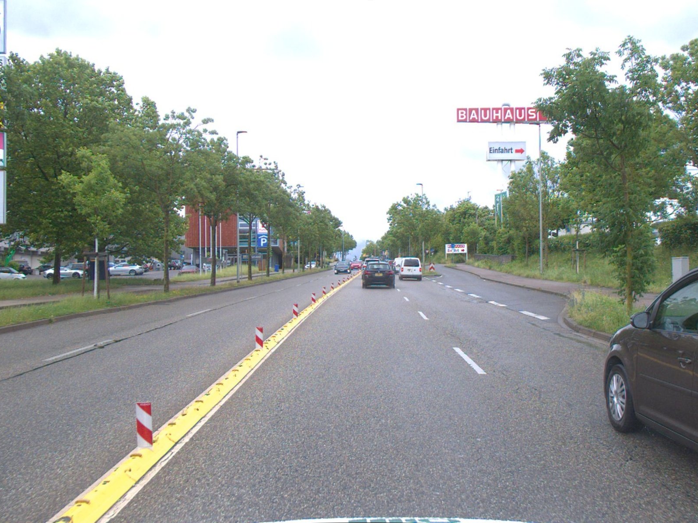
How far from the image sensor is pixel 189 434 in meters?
6.23

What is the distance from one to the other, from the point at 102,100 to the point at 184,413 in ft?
115

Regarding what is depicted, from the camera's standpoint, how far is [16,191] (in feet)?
124

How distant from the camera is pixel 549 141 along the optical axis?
15580 mm

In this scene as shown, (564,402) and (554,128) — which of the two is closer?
(564,402)

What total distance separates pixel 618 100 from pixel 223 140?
103ft

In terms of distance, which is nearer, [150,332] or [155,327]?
[150,332]

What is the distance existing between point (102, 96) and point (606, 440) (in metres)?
39.1

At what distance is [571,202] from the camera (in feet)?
139

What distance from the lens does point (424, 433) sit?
6335 millimetres

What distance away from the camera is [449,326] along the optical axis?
55.2ft

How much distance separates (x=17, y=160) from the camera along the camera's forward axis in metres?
40.4

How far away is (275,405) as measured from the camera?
299 inches

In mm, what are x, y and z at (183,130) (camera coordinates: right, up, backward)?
(-7574, 5706, -32404)

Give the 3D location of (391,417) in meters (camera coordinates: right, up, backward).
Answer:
(0.43, -1.48, -7.01)

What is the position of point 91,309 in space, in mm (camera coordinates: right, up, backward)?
(-8145, -1442, -22514)

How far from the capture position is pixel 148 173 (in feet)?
103

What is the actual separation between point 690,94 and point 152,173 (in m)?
21.7

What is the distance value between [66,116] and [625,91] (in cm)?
3837

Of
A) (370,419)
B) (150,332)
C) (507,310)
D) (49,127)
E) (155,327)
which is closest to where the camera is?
(370,419)

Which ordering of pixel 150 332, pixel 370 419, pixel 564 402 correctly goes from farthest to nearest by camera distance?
pixel 150 332
pixel 564 402
pixel 370 419

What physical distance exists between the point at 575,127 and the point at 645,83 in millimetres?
1591

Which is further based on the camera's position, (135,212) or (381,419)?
(135,212)
